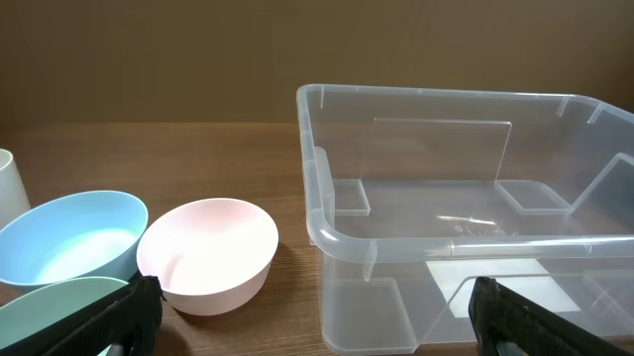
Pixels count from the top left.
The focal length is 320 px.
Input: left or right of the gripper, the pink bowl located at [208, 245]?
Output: Left
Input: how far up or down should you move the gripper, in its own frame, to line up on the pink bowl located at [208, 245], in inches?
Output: Down by 5.3 inches
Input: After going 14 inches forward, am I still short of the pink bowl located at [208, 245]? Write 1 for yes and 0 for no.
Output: 0
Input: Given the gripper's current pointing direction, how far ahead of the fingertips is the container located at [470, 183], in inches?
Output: 13.5 inches
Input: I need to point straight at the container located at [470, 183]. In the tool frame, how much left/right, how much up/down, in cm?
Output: Right by 22.0 centimetres; down by 13.8 centimetres
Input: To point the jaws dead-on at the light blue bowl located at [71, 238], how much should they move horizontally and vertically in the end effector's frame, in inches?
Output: Left by 10.0 inches; down by 5.0 inches
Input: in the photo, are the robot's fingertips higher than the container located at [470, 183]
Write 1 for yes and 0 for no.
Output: 0
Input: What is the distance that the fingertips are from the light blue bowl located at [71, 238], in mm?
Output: 345 millimetres
